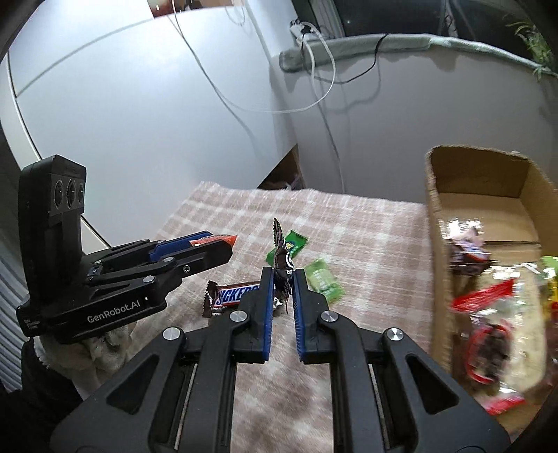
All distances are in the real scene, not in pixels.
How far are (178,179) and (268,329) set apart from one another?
38.7 centimetres

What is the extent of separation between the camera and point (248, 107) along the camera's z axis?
1.642 feet

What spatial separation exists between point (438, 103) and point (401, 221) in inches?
16.62

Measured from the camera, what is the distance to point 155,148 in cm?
32.9

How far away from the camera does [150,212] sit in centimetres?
34.5

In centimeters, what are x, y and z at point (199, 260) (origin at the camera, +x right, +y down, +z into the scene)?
(-5.8, 2.9, 14.5)

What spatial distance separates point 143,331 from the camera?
7.89 inches

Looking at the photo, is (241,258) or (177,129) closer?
(241,258)

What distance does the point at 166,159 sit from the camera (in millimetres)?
354

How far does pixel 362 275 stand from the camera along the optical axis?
18.0 centimetres

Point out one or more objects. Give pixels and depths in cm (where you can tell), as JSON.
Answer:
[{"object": "black snack packet", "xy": [281, 265], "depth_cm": 12.6}, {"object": "cardboard box", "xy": [488, 216]}]

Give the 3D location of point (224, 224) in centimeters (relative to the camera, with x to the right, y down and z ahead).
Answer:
(-7.9, 0.5, 29.6)

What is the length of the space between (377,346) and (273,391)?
0.118m

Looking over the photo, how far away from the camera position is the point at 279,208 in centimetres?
27.9

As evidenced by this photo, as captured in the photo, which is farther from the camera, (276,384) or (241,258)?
(241,258)

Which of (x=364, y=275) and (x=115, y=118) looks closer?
(x=364, y=275)

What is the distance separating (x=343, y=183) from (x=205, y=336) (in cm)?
72.5

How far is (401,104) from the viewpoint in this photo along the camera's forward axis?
0.429m
